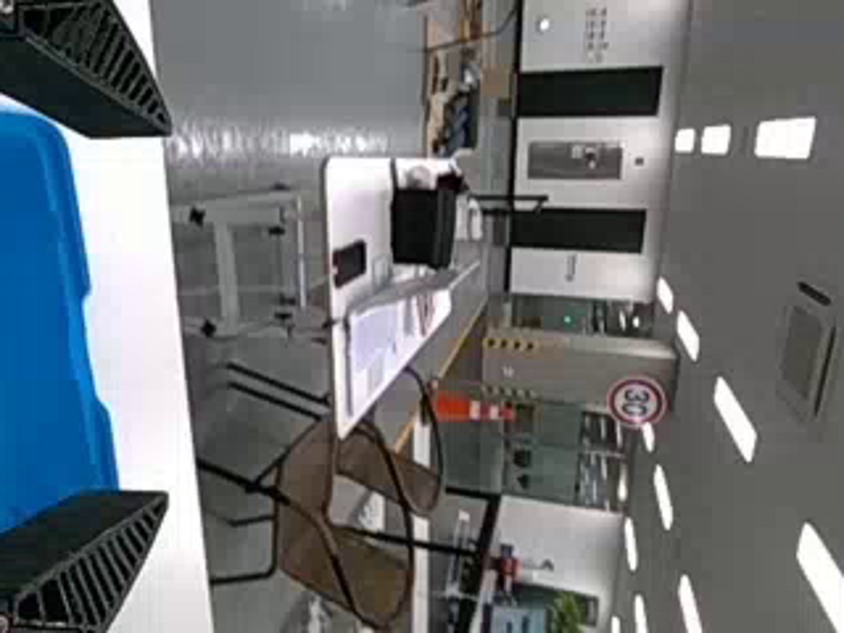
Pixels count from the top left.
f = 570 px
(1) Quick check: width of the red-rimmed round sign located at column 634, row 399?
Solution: 18.0 in, roughly.
